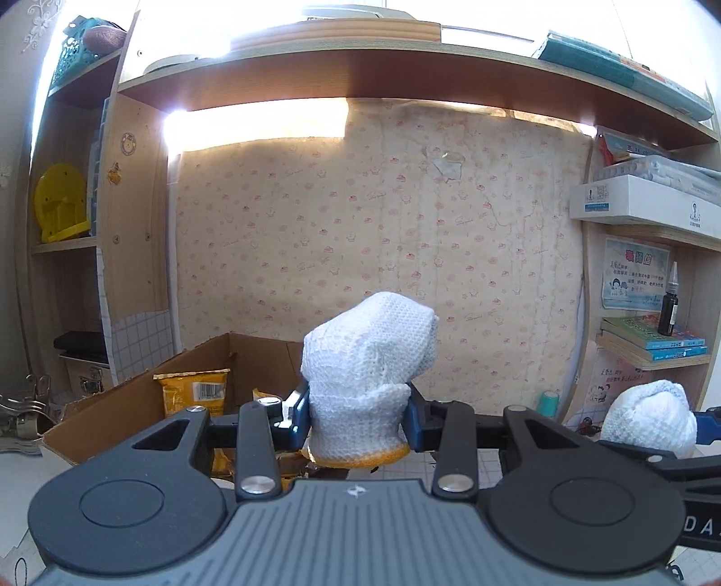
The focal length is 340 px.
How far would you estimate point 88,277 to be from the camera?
1.423 ft

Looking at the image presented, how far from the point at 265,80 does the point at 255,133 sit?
0.092 metres

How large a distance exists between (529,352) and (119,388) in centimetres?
47.3

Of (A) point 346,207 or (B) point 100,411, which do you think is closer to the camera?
(B) point 100,411

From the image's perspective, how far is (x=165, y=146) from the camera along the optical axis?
38.4cm

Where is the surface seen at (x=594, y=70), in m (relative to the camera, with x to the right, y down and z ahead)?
(0.228, -0.224, 0.198)

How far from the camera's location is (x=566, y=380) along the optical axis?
1.330 ft

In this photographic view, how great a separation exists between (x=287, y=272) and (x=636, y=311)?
48.8cm

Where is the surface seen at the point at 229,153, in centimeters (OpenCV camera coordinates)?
(-16.8, -20.1, 39.2)

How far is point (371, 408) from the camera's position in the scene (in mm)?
106

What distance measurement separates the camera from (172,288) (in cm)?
43.6

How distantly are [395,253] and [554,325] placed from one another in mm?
232

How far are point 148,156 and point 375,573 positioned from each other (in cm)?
48.3

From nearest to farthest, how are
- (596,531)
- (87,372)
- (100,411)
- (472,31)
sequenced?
(596,531)
(100,411)
(472,31)
(87,372)

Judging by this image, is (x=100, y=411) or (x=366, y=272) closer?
(x=100, y=411)

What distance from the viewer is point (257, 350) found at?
0.433m

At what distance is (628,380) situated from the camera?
372 mm

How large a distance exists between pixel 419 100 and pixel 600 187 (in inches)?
9.16

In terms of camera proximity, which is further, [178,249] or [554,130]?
[178,249]

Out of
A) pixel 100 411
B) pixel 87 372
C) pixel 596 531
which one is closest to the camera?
pixel 596 531

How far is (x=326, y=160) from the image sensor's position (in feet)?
1.256

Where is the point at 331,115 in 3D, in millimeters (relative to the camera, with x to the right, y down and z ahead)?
(-30, -233, 365)

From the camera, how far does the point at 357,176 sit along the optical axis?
0.382 m
